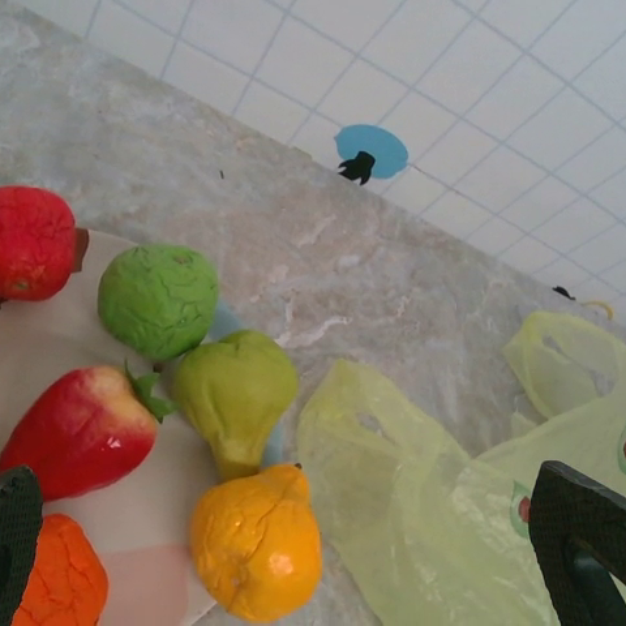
Prompt: Shifting my gaze from the red strawberry located at (78, 432) to the yellow-orange pear located at (256, 540) in this shot, do my eyes move left or right?
Response: right

Prompt: Sweeping your gaze from the left side of the picture, which of the green pear located at (235, 393) or the red strawberry located at (78, 432) would you notice earlier?
Response: the red strawberry

